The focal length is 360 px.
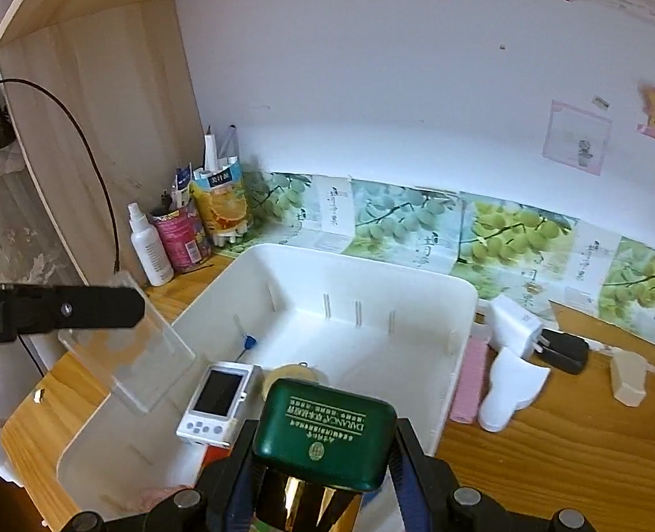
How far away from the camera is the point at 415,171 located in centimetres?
44.0

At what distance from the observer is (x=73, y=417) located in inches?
12.74

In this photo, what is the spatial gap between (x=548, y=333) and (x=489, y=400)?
112 mm

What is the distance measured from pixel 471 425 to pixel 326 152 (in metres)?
0.388

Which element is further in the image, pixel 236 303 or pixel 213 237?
pixel 213 237

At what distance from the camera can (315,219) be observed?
56.8 cm

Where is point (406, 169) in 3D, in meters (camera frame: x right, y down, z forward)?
(0.100, -0.127, 0.445)

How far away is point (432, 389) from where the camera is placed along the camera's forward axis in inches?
12.19

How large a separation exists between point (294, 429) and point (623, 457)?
334 millimetres

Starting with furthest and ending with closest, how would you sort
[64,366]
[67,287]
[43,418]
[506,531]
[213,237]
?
[213,237] → [64,366] → [43,418] → [67,287] → [506,531]

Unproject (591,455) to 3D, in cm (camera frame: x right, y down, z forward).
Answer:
(24.1, 15.5, 22.3)

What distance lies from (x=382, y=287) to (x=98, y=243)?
0.392 meters

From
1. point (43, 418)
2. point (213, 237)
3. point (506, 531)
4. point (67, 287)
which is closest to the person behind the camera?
point (506, 531)

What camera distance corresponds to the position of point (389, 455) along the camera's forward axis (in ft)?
0.285

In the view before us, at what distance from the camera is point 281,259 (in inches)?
15.38

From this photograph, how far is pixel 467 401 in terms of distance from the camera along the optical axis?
0.274 m

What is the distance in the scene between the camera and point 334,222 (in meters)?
0.552

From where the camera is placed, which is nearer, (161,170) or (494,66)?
(494,66)

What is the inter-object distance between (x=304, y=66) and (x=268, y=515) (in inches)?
19.00

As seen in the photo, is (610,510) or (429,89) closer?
(610,510)

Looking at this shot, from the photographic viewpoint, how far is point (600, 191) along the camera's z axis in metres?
0.319

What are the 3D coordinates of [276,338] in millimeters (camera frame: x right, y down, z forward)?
(-56, 80, 390)

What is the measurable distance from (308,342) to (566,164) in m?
0.357
